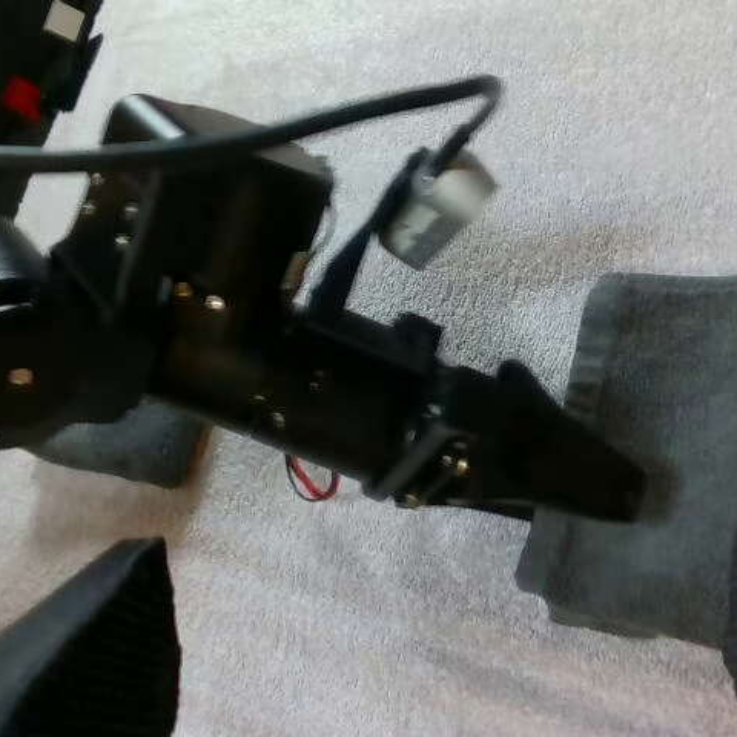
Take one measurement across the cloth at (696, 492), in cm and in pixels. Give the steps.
True span ≈ 16.2 cm
Edge pixels: (696, 278), (696, 641)
Apparent span = 641 - 278 = 363 px
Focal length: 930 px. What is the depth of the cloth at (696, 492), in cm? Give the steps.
Depth = focal length × true span / apparent span = 930 × 16.2 / 363 = 41.5 cm
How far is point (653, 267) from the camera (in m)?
0.448
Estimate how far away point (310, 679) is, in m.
0.459
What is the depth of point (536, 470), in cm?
33.8
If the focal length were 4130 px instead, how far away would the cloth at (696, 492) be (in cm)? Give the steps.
Depth = focal length × true span / apparent span = 4130 × 16.2 / 363 = 184.3 cm
